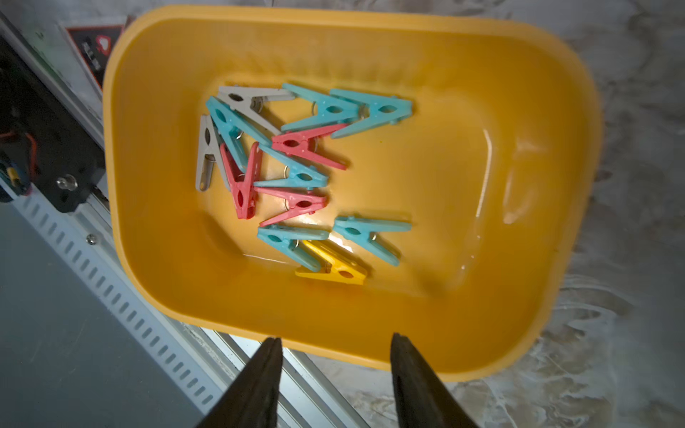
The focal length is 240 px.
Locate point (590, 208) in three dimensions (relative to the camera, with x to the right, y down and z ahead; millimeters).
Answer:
(172, -2, 163)

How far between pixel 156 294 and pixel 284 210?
9.7cm

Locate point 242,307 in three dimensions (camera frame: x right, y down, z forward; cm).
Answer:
(-6.5, 6.1, 16.5)

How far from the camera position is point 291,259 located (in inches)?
7.86

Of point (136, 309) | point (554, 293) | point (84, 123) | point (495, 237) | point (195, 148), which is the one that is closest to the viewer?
point (554, 293)

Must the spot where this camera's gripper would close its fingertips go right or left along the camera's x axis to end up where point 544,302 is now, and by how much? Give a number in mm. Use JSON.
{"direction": "right", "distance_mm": 99}

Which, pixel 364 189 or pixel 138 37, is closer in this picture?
pixel 138 37

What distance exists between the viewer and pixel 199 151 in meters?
0.18

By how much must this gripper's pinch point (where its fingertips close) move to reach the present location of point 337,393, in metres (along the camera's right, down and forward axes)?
(-0.001, 0.105, 0.126)

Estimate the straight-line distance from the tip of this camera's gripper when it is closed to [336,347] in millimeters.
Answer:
55

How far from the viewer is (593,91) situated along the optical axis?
4.01 inches

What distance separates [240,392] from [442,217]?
15.7 centimetres

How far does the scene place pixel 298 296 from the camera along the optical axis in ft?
0.59

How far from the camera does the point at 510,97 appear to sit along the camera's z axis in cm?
13.6

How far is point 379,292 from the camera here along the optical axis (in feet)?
0.63

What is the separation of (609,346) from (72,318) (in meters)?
0.49

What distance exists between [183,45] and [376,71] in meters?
0.11

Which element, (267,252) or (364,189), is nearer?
(364,189)

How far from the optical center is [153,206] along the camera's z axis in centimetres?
16.4

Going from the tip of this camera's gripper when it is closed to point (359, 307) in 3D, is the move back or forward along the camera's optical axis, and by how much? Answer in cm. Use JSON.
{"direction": "forward", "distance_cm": 8.2}

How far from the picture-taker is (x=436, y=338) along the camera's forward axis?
0.500ft

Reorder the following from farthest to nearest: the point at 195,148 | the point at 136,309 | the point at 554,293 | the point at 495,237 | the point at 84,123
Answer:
the point at 136,309
the point at 84,123
the point at 195,148
the point at 495,237
the point at 554,293

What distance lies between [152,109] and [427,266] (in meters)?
0.21

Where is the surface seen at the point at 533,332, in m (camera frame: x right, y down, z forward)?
(0.097, 0.055, 0.118)

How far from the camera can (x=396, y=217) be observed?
18.1 centimetres

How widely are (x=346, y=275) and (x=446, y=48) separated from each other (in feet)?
0.48

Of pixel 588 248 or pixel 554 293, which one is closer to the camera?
pixel 554 293
